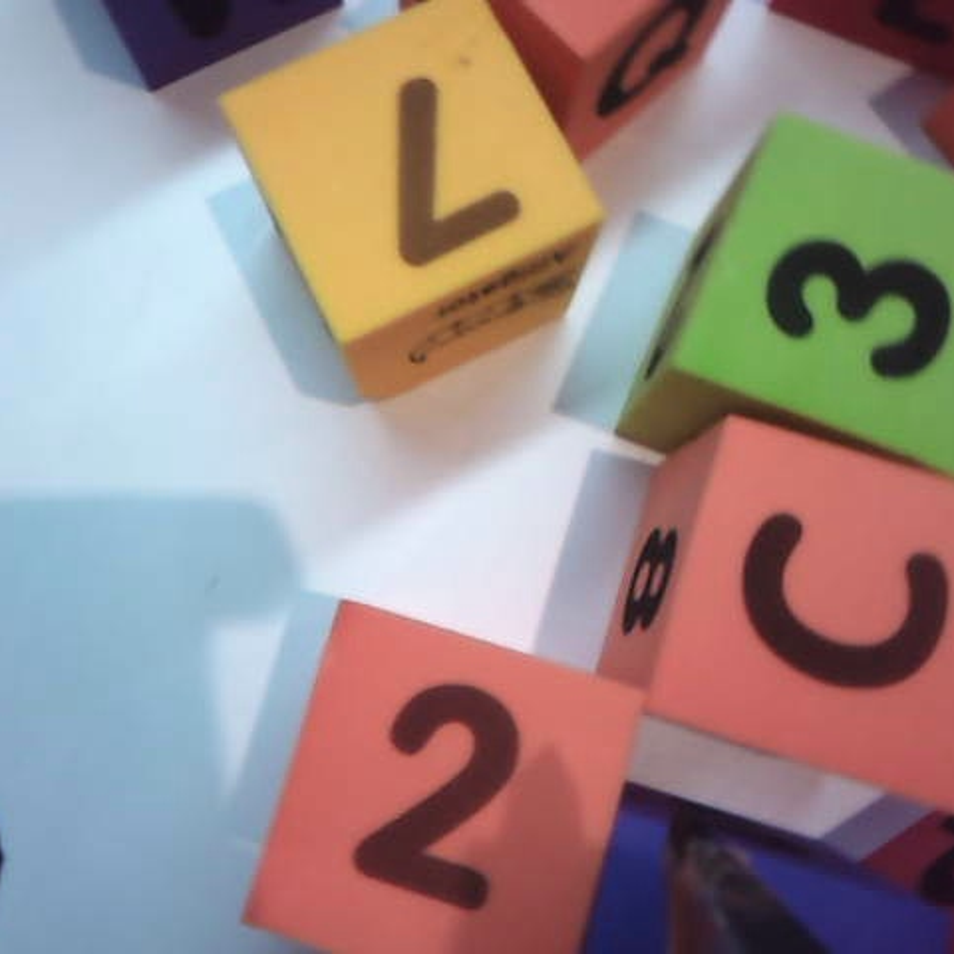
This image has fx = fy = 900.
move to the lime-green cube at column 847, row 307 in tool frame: right: 79 mm, up: 32 mm and forward: 79 mm
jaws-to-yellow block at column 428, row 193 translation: right: 11 mm, up: 47 mm and forward: 93 mm
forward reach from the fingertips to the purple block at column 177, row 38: 156 mm
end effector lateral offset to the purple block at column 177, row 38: left: 44 mm
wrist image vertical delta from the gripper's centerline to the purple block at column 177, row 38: up: 67 mm
